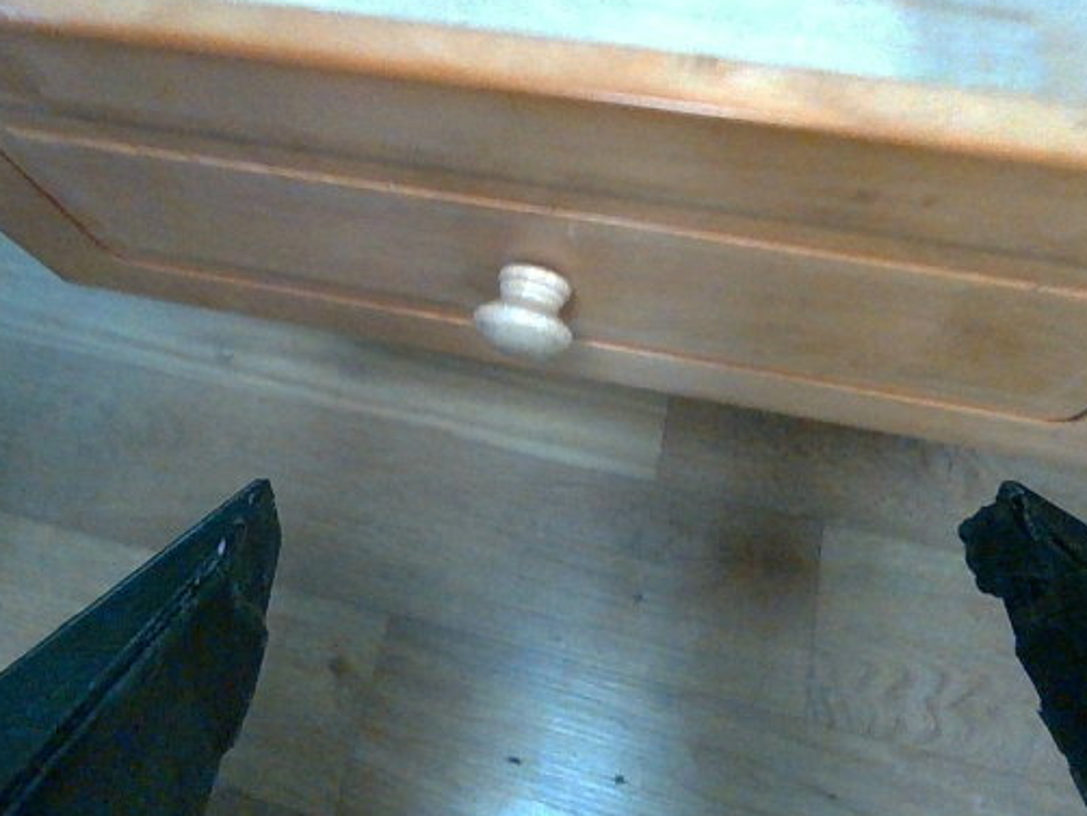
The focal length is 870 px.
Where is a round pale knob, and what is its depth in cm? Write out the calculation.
Pixel: (525, 323)
Opposite edges: (507, 352), (556, 275)
Apparent size = sqrt((556 - 507)^2 + (352 - 275)^2) = 91 px
Actual size ≈ 2.3 cm
Depth = focal length * actual size / apparent size = 870 * 2.3 / 91 = 22.0 cm
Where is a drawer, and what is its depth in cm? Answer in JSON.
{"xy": [938, 334], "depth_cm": 20.3}
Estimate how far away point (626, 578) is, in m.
0.509
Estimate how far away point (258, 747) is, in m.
0.486
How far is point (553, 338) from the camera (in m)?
0.214
